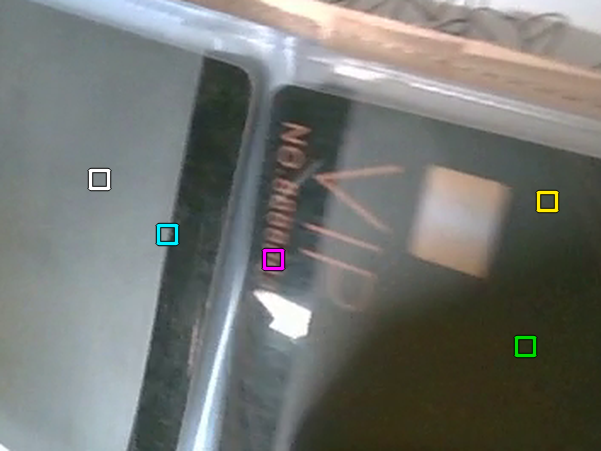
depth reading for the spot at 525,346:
7.9 cm
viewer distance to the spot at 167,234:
10.0 cm
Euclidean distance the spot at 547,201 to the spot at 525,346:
1.7 cm
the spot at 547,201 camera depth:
7.4 cm
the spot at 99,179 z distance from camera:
10.4 cm
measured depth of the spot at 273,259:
9.3 cm
